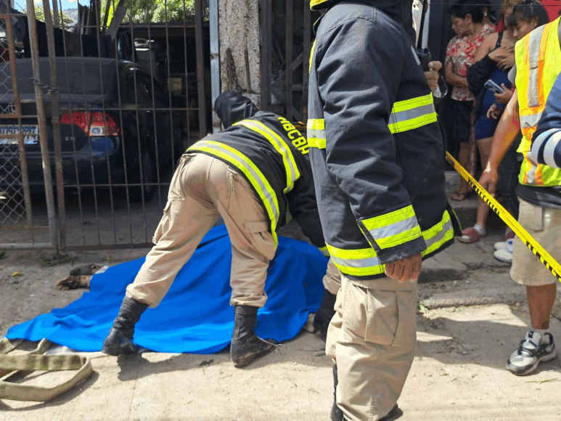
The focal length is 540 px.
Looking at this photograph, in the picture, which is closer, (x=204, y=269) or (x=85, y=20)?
(x=204, y=269)

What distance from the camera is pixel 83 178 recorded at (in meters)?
5.16

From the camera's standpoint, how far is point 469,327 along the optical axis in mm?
3525

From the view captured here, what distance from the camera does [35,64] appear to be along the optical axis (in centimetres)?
428

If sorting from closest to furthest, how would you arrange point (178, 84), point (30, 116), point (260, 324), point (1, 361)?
point (1, 361) < point (260, 324) < point (30, 116) < point (178, 84)

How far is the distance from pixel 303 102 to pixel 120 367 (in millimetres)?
3006

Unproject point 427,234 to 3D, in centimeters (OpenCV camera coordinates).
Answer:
(54, 9, 199)

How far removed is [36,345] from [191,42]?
6419 millimetres

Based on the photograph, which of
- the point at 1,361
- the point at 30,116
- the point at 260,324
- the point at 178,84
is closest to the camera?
the point at 1,361

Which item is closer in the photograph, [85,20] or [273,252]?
[273,252]

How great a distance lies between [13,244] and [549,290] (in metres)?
4.12

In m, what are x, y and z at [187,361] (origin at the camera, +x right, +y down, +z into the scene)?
(-0.53, 0.87, 3.10)

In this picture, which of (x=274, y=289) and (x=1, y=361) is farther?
(x=274, y=289)

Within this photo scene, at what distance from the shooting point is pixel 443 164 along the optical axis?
1.99m

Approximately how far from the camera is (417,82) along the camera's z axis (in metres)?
1.90

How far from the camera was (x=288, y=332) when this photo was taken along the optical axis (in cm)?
336

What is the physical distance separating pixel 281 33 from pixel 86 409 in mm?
4597

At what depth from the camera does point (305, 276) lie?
3.92 metres

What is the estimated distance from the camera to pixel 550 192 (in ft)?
8.66

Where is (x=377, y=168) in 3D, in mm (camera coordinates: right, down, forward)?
(310, -135, 1720)

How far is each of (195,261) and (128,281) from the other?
512 mm

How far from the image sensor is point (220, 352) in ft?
10.5

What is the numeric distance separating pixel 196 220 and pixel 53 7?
8.37 feet
